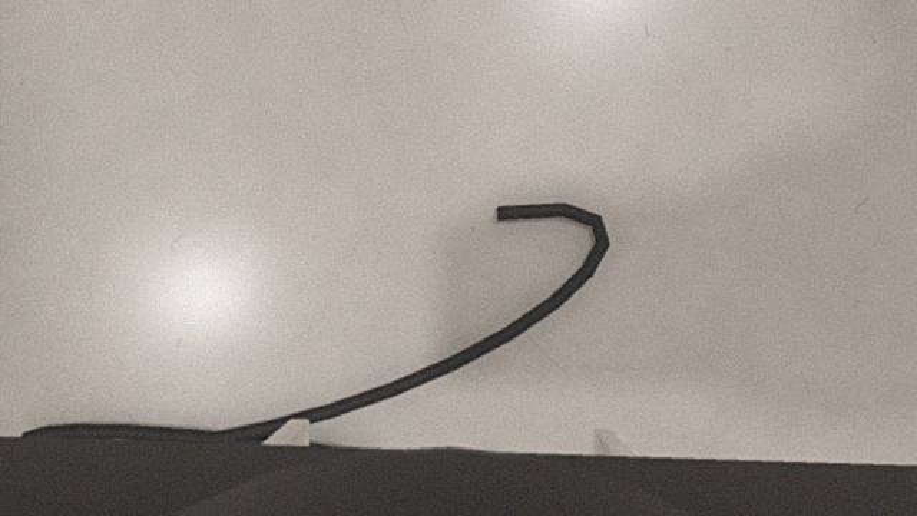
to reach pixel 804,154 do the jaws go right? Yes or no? yes
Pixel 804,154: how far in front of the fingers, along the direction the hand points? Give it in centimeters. 8.1 centimeters
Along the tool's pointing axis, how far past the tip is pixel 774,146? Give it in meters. 0.081 meters
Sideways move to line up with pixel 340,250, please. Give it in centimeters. left 3.9 centimeters
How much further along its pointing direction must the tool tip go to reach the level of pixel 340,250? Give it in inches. 3.1 inches
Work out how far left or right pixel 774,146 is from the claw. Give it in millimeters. right 112 millimeters
